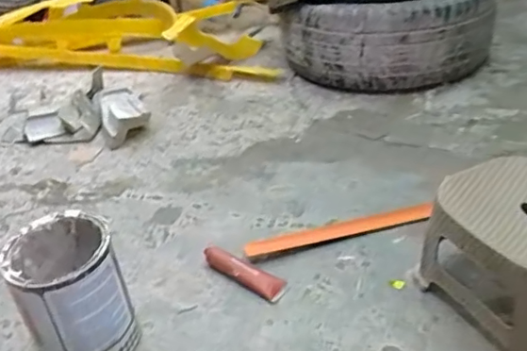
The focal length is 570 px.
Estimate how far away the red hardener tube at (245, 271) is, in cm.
103.5
